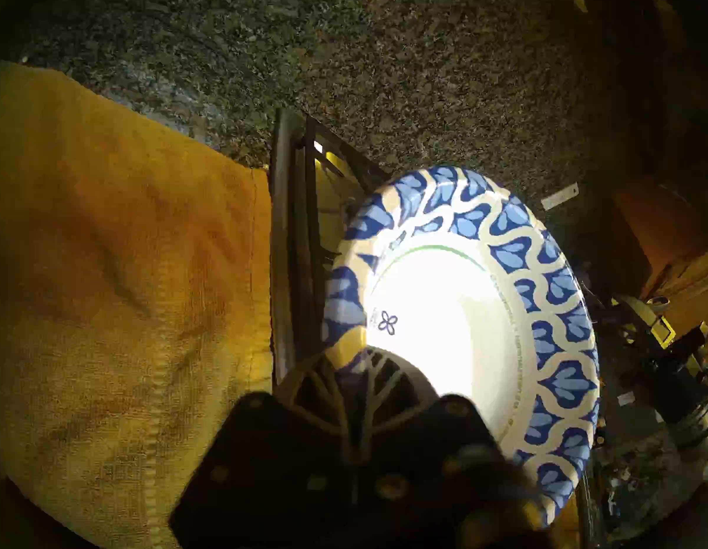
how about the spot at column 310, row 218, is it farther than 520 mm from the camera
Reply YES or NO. NO
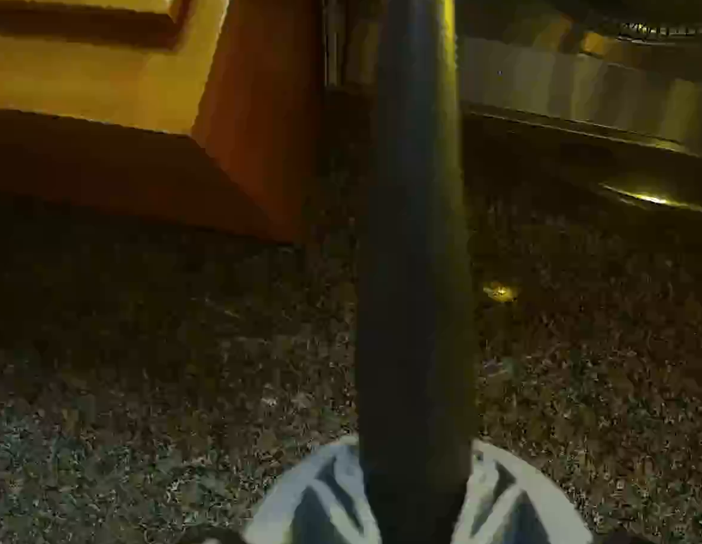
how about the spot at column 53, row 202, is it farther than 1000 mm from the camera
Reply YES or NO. NO
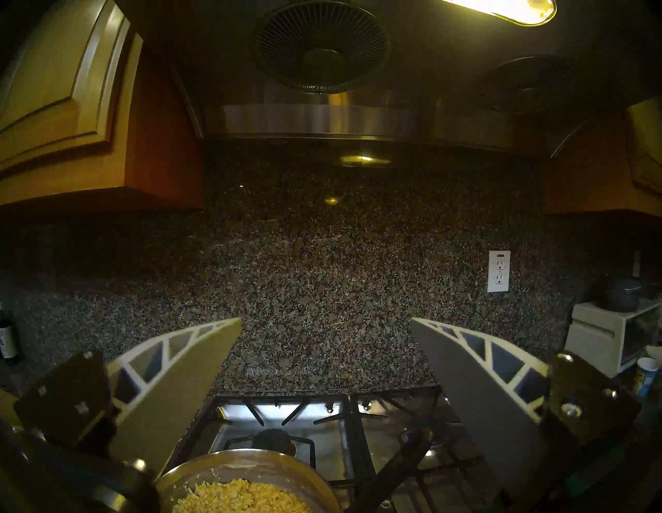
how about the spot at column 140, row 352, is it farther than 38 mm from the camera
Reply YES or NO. YES
